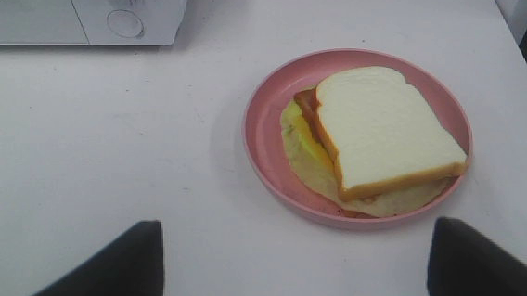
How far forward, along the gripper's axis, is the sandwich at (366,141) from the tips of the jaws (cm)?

Approximately 25.9 centimeters

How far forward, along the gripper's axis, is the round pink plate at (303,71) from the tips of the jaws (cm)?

Approximately 37.9 centimeters

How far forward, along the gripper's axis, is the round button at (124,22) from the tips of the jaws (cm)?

Approximately 40.5 centimeters

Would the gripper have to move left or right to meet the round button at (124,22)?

Left

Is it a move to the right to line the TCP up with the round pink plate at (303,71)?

Yes

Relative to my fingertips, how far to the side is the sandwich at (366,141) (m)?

Right 0.064 meters

